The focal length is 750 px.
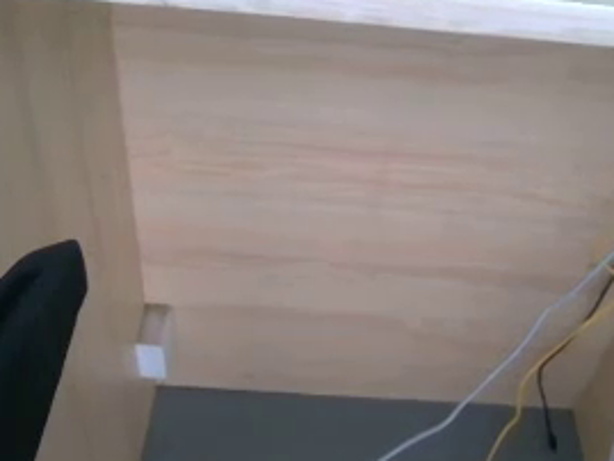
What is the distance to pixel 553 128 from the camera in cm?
95.4

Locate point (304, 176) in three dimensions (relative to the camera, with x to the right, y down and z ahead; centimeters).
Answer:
(-0.3, -6.4, 100.6)

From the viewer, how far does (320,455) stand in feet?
3.999

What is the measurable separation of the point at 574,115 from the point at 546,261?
0.242 m

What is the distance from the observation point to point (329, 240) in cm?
108.0

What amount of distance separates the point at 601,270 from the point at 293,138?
481 mm

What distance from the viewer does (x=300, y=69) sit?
2.976 ft

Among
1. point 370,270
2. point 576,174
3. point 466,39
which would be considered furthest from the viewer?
point 370,270

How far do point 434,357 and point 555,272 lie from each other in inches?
9.70

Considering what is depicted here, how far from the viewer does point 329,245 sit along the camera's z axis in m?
1.083

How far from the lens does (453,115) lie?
37.18 inches

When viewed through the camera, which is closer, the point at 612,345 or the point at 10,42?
the point at 10,42

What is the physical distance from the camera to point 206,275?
1.124 m

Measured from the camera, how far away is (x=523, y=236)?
1.068m

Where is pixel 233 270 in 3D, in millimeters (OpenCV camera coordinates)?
(-105, 62, 1120)

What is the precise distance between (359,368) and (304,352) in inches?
3.88

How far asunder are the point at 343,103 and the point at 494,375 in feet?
1.856

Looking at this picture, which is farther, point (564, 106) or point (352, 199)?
point (352, 199)

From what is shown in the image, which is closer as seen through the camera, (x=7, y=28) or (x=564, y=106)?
(x=7, y=28)

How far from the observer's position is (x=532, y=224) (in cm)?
105.5

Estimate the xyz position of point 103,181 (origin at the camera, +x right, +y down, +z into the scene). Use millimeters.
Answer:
(-229, -52, 889)

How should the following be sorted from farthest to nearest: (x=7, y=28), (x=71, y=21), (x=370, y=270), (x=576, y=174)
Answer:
(x=370, y=270)
(x=576, y=174)
(x=71, y=21)
(x=7, y=28)

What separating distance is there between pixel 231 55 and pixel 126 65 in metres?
0.120
